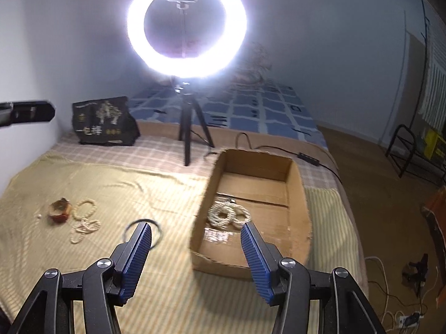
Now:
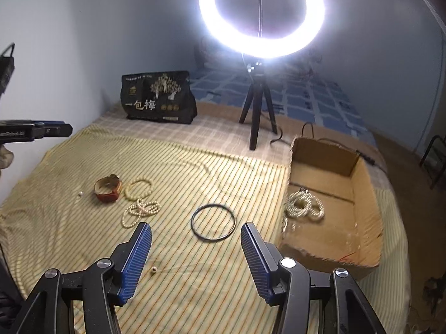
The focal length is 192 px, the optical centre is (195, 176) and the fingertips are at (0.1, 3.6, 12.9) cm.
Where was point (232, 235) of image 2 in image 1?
[157, 246]
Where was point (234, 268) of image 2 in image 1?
[158, 274]
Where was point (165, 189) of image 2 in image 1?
[105, 208]
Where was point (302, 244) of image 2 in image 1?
[224, 252]
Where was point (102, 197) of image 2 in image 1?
[55, 218]
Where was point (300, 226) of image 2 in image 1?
[222, 235]
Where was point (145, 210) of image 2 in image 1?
[88, 228]
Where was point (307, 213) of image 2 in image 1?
[230, 222]
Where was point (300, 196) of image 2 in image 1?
[223, 206]
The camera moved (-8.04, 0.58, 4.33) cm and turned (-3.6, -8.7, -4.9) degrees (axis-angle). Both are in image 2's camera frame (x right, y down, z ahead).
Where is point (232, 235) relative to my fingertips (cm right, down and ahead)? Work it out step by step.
Match in image 1: (157, 246)
Lens distortion: too large to triangulate
Depth ≈ 27.2 cm
Right of the camera ≈ 5.3 cm
Down from the camera ≈ 8.8 cm
From the fingertips = (right, down, depth) − fingertips = (5.3, 8.8, 27.2) − (0.1, 3.6, 12.9) = (5.2, 5.2, 14.3) cm
Would closing now pinch that exact spot? no
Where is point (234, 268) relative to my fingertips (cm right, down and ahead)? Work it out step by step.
Match in image 1: (158, 274)
Lens distortion: too large to triangulate
Depth ≈ 23.7 cm
Right of the camera ≈ 5.3 cm
Down from the camera ≈ 12.5 cm
From the fingertips = (right, down, depth) − fingertips = (5.3, 12.5, 23.7) − (0.1, 3.6, 12.9) = (5.2, 8.9, 10.8) cm
Would closing now pinch that exact spot? no
